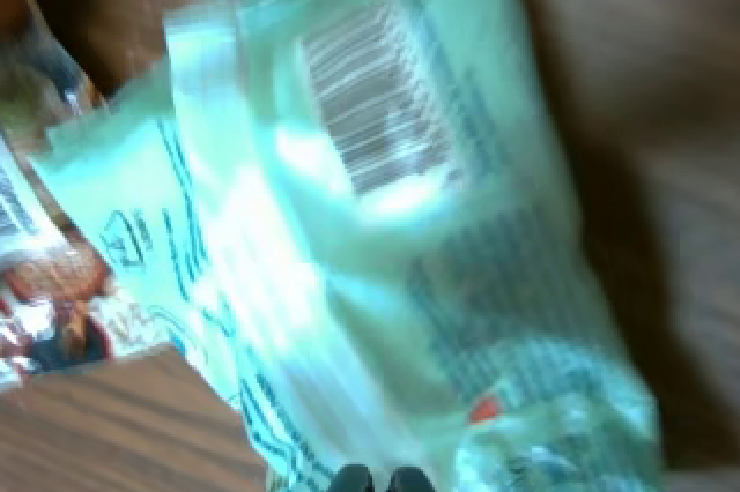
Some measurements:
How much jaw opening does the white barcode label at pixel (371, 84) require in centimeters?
1.5 centimetres.
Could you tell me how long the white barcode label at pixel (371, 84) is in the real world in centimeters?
2.2 centimetres.
